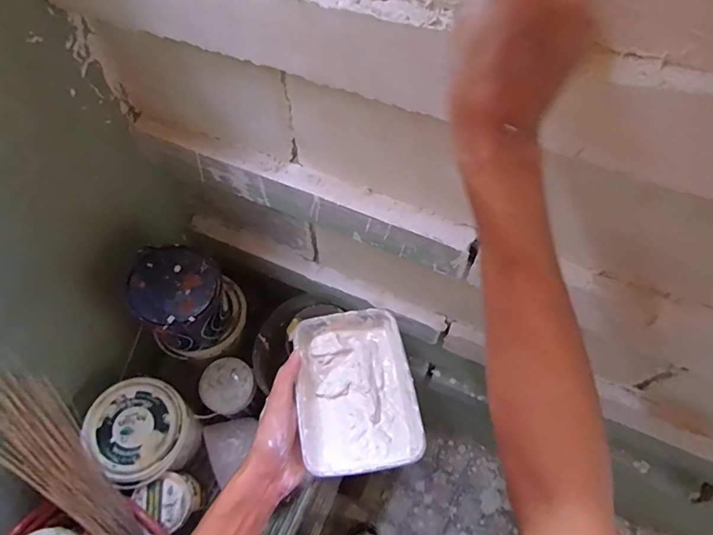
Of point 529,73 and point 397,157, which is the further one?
point 397,157

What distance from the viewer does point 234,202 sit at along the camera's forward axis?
2.853ft

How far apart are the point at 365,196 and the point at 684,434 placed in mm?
657

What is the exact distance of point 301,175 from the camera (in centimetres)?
66.0

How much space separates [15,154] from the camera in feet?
1.99

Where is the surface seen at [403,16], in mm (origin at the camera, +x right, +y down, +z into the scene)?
(41, -217, 387)

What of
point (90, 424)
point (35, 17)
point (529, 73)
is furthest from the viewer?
point (90, 424)

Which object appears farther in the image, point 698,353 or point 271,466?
point 698,353

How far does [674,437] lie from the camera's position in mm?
751

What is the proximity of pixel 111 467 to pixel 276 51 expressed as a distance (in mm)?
733

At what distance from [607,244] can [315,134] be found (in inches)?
15.71

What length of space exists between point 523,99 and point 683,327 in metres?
0.47

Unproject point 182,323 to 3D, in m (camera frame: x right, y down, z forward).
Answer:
(-0.282, 0.091, 0.729)

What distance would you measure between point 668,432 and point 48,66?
3.534 feet

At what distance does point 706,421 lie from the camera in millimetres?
711

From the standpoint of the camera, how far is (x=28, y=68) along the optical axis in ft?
1.83

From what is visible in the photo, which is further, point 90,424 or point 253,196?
point 90,424

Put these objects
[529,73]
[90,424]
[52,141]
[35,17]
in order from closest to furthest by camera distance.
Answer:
1. [529,73]
2. [35,17]
3. [52,141]
4. [90,424]

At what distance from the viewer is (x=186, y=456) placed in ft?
2.94

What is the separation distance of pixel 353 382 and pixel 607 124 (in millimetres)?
344

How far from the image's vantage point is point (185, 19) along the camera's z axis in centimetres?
47.3

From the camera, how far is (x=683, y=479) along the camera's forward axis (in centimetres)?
95.1

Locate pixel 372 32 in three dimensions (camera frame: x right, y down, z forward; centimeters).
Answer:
(1.4, -20.7, 39.5)
